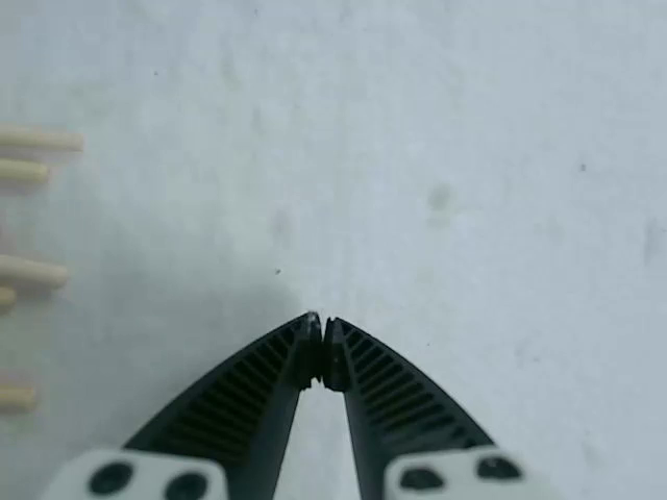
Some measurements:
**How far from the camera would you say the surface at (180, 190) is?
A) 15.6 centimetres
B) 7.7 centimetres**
A

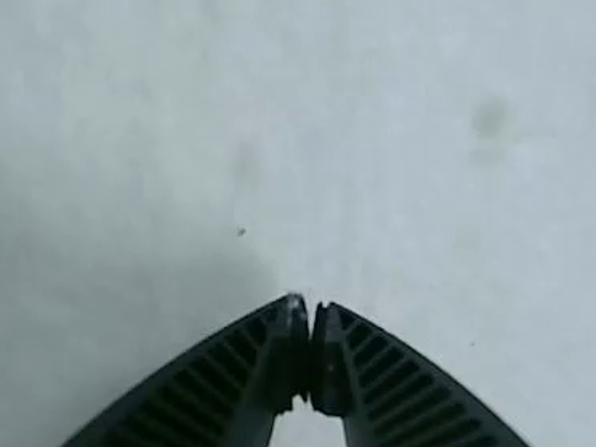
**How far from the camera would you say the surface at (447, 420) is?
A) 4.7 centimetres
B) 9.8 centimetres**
B

